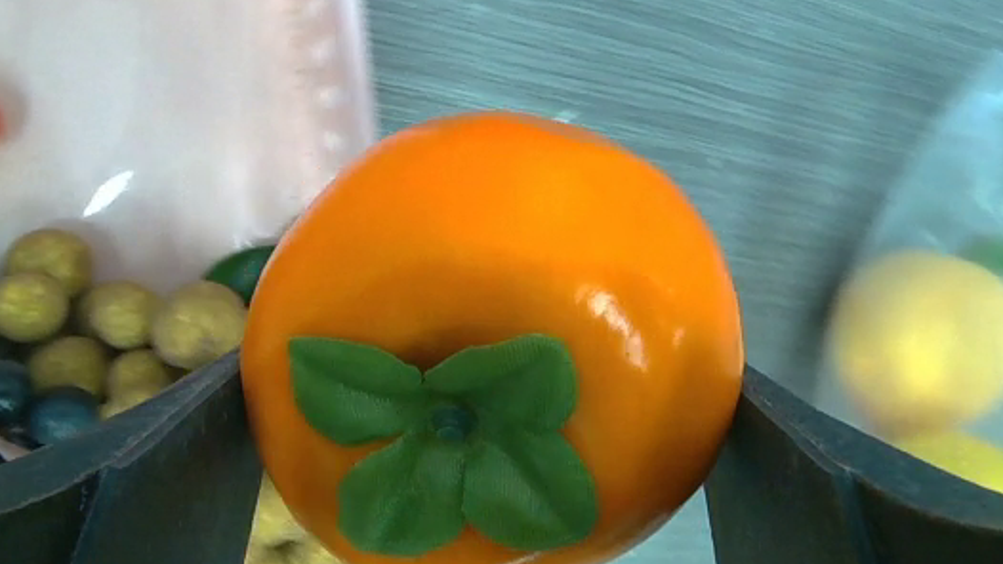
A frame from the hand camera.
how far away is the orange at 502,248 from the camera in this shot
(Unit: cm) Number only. 10.1
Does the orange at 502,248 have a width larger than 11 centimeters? no
